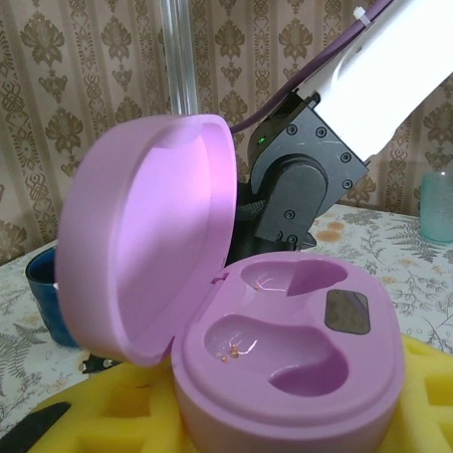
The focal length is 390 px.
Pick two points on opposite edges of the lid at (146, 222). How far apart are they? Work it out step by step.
Actual span ≈ 3.8 cm
Opposite edges: (119, 357), (168, 115)
Span in pixels = √((168 − 119)² + (357 − 115)²) = 247 px
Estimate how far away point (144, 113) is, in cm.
77.7
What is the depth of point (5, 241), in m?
0.562
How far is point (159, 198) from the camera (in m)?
0.075
